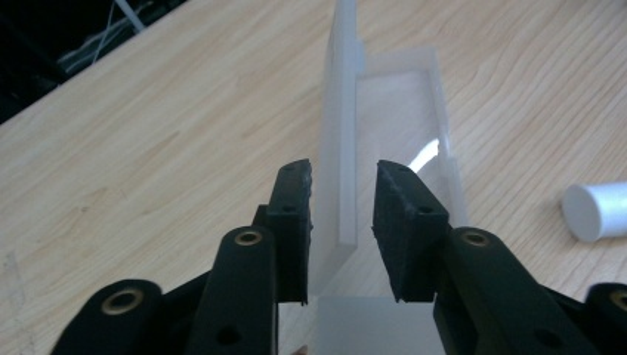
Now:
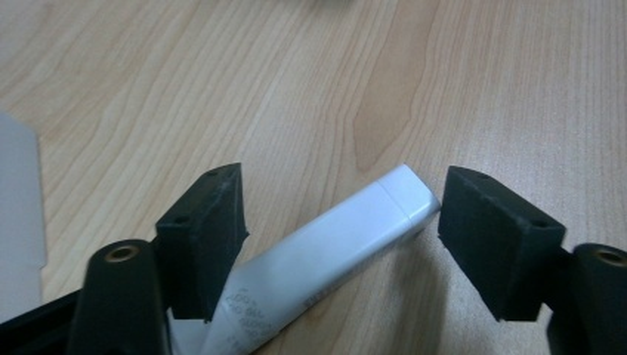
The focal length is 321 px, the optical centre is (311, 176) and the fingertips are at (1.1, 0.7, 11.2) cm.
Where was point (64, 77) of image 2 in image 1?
[445, 38]
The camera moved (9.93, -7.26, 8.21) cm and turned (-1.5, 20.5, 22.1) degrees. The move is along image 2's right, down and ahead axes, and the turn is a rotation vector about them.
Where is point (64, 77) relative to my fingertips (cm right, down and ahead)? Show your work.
Match in image 1: (445, 38)
Lens distortion: small
Corrected for the turn = (445, 38) rotated by (1.5, -20.5, -22.1) degrees = (267, 18)
Parallax in x = 267 − 64 = 203 px
Pixels from centre = 267 − 311 = -44 px
Depth = (focal length × move right − pixels from centre × move ahead) / parallax = (321 × 9.93 − (-44) × 8.21) / 203 = (3187.53 − (-361.24)) / 203 = 3548.77 / 203 = 17.5 cm
Right of the camera ≈ -13.7 cm
Down from the camera ≈ -5.5 cm
From the fingertips = (right, down, depth) − fingertips = (-13.7, -5.5, 17.5) − (1.1, 0.7, 11.2) = (-14.8, -6.2, 6.3) cm
Would the fingertips close on that exact spot? no
